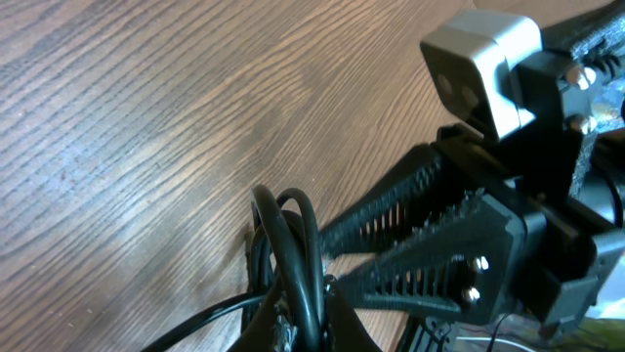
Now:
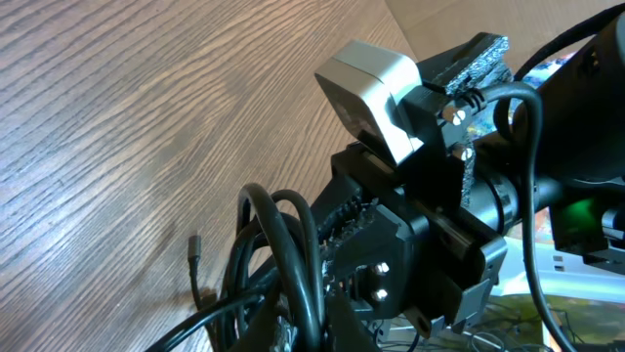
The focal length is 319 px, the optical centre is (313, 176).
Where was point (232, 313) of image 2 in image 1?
moved
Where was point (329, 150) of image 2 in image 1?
[401, 145]
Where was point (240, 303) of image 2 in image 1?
moved
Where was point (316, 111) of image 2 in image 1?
[389, 106]
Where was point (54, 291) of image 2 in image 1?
[150, 263]
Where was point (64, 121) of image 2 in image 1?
[162, 110]
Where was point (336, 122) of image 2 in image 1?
[409, 117]
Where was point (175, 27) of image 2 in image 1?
[258, 21]
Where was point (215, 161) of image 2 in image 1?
[289, 152]
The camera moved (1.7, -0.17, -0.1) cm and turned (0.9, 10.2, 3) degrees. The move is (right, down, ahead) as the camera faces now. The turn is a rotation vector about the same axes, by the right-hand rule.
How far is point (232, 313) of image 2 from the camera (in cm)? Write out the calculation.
Match in image 1: it moved, so can't triangulate
Estimated depth ≈ 14.1 cm
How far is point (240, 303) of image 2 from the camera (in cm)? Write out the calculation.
Match in image 1: it moved, so can't triangulate
Estimated depth ≈ 13.7 cm
